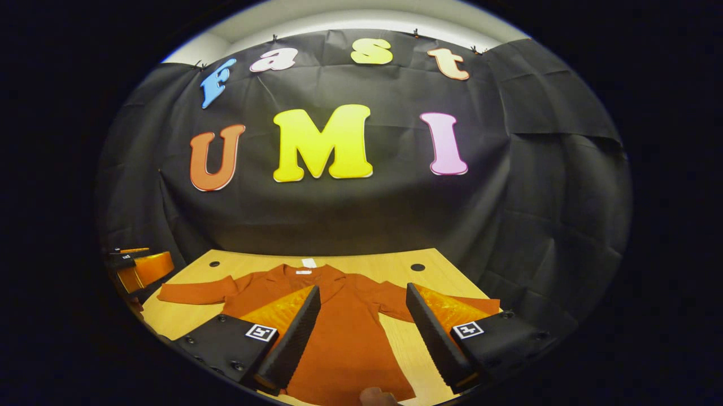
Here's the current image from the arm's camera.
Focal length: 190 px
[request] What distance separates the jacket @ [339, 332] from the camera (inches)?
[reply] 12.6 inches
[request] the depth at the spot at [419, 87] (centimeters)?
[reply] 62.7 centimeters
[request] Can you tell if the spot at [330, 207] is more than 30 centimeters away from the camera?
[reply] Yes
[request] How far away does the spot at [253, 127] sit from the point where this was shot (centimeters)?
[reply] 56.6 centimeters
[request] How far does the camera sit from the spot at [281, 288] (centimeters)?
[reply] 47.4 centimeters
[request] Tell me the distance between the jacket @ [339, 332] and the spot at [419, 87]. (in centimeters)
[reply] 103.8 centimeters
